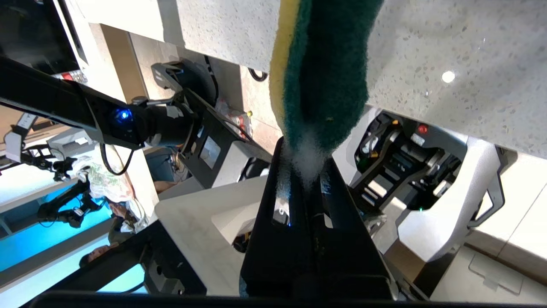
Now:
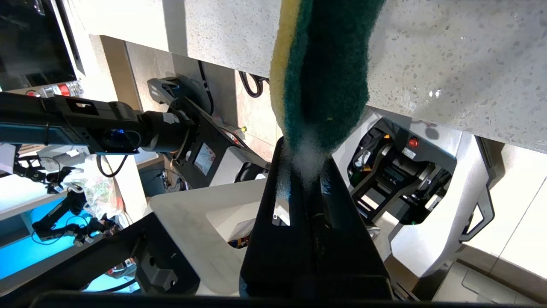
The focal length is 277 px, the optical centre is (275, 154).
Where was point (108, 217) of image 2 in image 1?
[119, 202]
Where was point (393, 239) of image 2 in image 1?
[400, 224]
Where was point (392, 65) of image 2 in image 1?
[402, 67]
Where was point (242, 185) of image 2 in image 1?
[246, 184]
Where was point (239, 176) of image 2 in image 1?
[244, 171]
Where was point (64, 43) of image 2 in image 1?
[65, 31]
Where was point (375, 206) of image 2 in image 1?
[382, 193]
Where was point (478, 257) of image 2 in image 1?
[486, 242]
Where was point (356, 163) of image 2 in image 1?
[363, 149]
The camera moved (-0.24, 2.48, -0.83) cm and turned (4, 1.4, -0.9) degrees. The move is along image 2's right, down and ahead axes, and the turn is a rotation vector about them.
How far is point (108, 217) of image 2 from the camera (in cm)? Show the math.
Match in image 1: (119, 202)
Lens distortion: small
Corrected for the turn = (119, 202) rotated by (-4, -1.4, 0.9) degrees = (107, 220)
Disparity in y = 220 - 217 = 3 px, too small to triangulate
Depth by eye ≈ 168.7 cm
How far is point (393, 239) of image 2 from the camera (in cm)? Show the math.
Match in image 1: (400, 224)
Lens distortion: small
Corrected for the turn = (400, 224) rotated by (-4, -1.4, 0.9) degrees = (393, 246)
Disparity in y = 246 - 239 = 7 px, too small to triangulate
Depth by eye ≈ 106.4 cm
